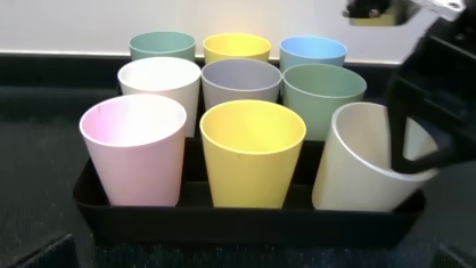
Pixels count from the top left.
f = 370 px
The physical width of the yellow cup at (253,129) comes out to 64 mm.
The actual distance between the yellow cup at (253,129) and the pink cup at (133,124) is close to 95 mm.
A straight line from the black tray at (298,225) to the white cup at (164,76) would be 197 mm long.
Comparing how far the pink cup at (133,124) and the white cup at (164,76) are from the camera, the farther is the white cup.
